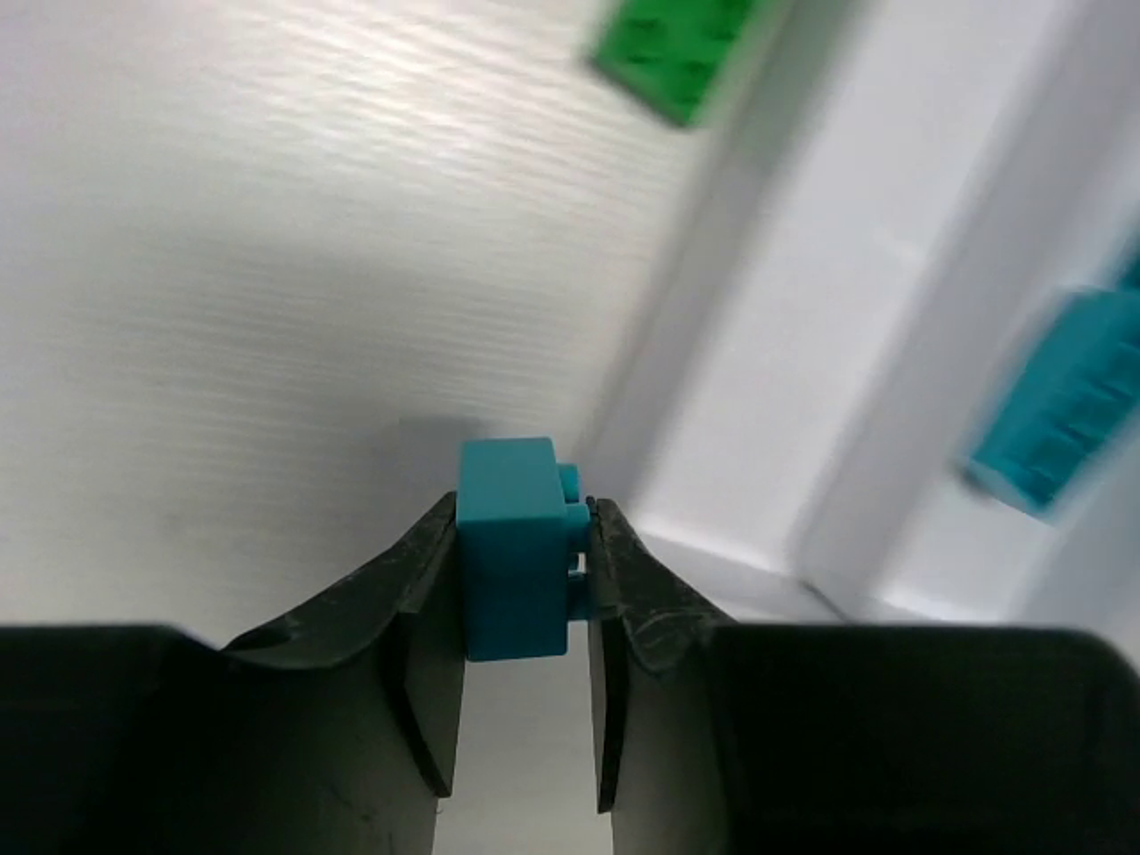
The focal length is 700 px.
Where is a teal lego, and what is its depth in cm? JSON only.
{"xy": [521, 512], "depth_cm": 12.1}
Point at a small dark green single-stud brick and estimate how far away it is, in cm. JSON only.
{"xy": [663, 48], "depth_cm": 16.9}
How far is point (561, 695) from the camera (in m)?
0.23
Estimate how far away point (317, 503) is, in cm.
18.8
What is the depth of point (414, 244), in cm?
17.5
